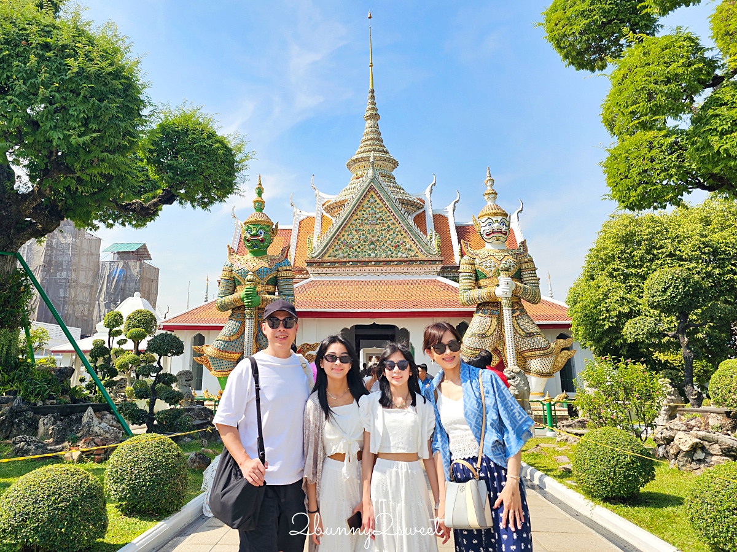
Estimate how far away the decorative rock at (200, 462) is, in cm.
618.4
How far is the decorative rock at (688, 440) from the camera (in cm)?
548.0
